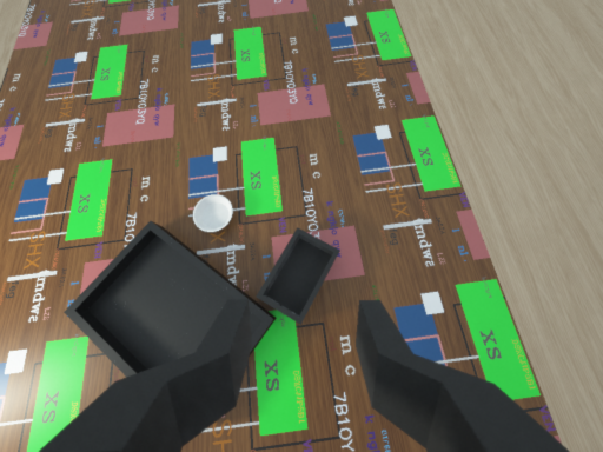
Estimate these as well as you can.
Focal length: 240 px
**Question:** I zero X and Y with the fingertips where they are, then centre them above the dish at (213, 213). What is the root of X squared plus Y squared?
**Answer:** 6.9 inches

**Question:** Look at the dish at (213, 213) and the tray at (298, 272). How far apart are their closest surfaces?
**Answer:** 3.3 inches

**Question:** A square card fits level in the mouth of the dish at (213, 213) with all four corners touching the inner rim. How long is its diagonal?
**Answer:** 1.9 inches

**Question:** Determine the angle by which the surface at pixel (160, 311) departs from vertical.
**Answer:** 90°

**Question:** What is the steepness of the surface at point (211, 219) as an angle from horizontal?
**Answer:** 1°

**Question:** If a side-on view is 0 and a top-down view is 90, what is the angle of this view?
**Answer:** 72°

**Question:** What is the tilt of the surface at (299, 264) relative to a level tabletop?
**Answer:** 0°

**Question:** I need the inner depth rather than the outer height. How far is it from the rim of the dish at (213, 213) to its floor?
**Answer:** 0.4 inches

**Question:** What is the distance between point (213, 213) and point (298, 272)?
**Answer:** 5.6 inches

